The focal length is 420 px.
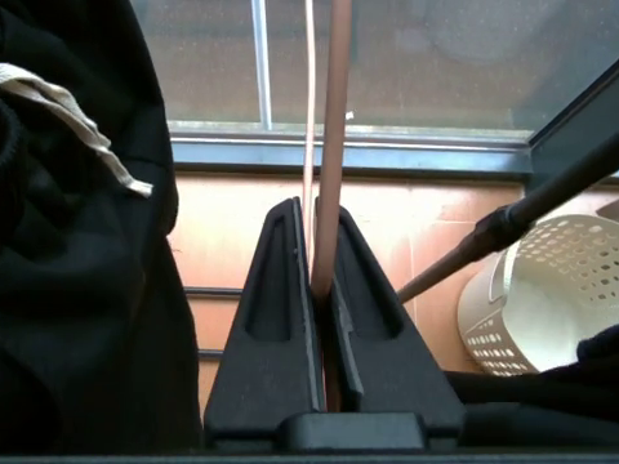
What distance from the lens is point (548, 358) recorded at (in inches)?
43.57

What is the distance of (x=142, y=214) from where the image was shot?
31.3cm

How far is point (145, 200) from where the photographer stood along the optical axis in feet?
1.049

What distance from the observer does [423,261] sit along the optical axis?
3.997 ft

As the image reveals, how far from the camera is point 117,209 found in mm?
297

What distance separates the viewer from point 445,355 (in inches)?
44.06

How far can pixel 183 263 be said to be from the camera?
1.181 metres
